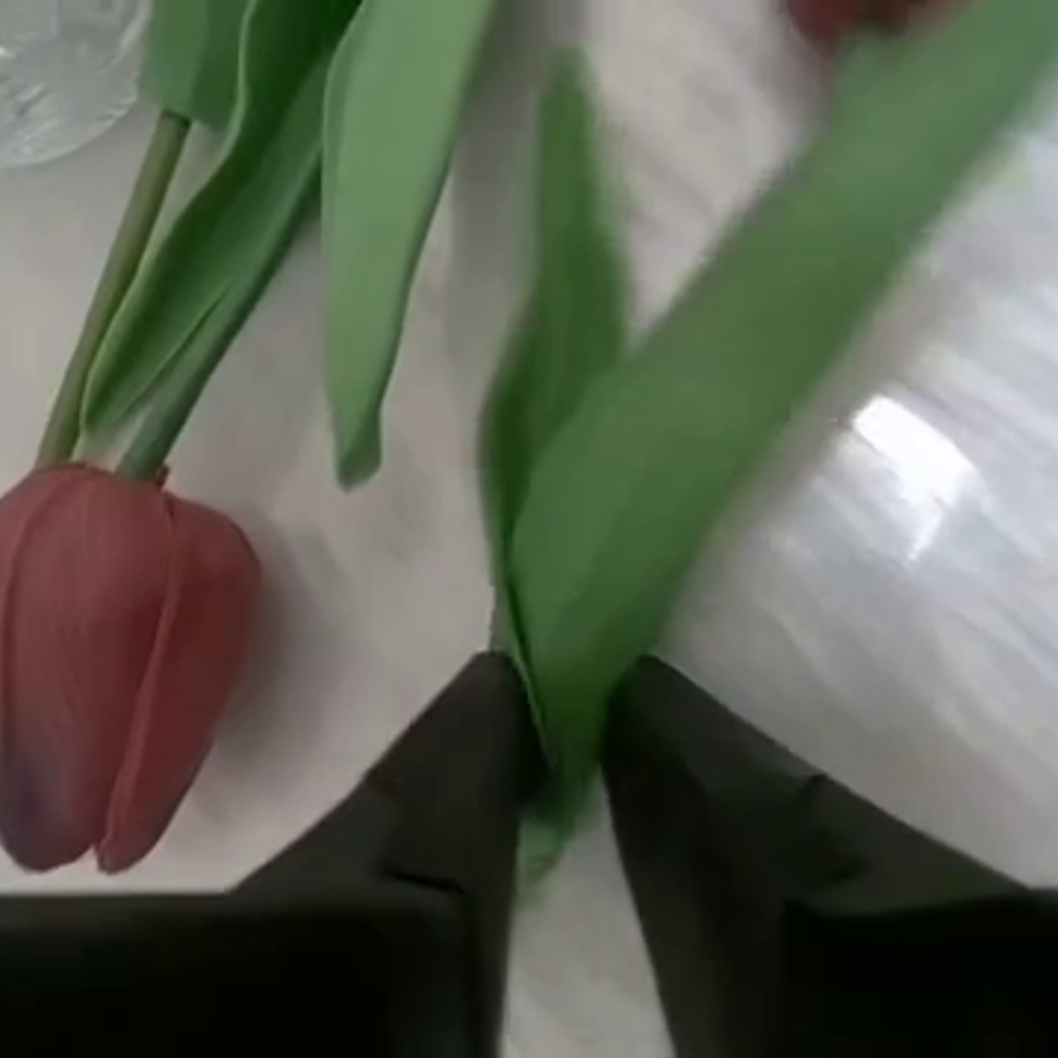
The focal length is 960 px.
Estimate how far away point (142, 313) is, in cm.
12.2
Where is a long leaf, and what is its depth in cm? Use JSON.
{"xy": [396, 66], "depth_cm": 10.7}
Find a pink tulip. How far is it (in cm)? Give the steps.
Location: (110, 582)
Endpoints: (60, 864), (129, 482)
Apparent size = √((129 − 60)² + (864 − 482)²) = 388 px
True size ≈ 4.1 cm
Depth = focal length × true size ÷ apparent size = 960 × 4.1 ÷ 388 = 10.1 cm
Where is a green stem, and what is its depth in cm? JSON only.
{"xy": [154, 190], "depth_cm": 12.9}
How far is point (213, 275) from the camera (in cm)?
12.1
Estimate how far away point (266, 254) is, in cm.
11.9
